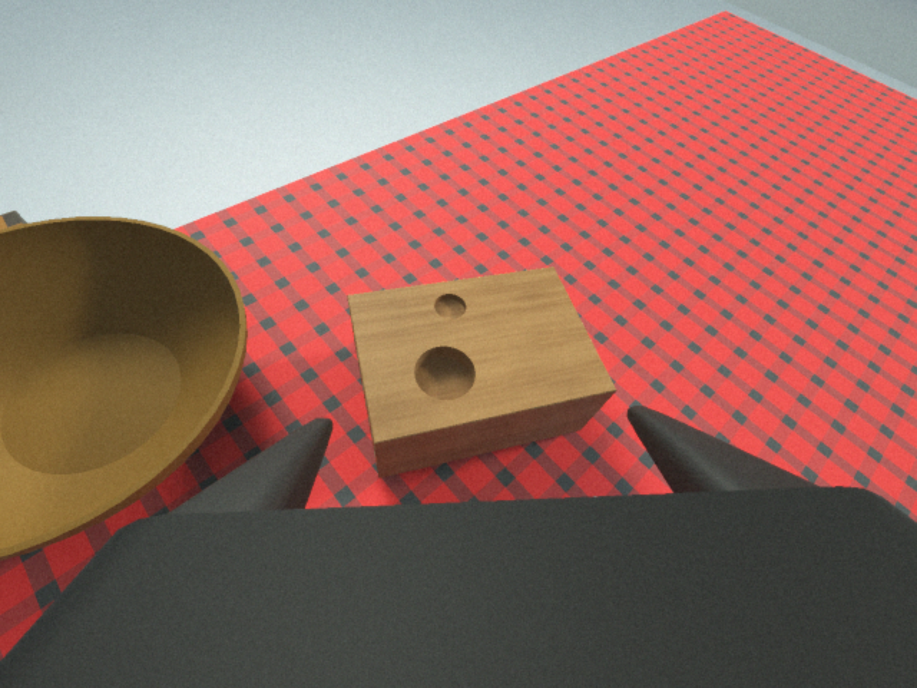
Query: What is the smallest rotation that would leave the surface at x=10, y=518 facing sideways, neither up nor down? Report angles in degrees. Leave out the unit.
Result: 51
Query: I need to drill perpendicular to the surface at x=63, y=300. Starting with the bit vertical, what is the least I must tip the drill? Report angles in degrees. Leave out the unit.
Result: 37
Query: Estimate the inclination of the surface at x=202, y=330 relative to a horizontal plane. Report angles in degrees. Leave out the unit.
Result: 36
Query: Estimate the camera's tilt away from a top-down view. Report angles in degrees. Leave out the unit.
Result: 33
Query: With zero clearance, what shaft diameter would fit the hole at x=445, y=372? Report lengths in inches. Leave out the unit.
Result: 1
